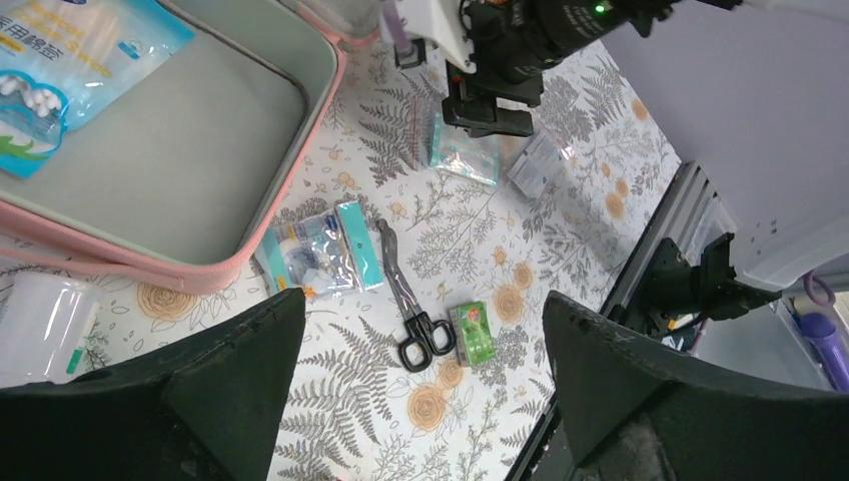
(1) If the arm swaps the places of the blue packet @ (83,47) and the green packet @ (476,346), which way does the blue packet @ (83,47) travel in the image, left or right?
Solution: right
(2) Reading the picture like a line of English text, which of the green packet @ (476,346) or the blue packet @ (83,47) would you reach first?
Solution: the blue packet
